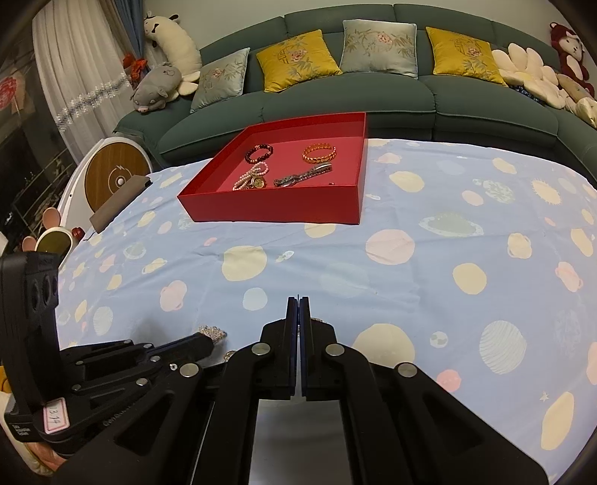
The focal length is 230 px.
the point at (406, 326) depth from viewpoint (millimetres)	155
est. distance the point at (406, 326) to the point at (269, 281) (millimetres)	128
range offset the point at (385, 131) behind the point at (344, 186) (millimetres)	594
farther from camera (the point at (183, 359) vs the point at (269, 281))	point at (269, 281)
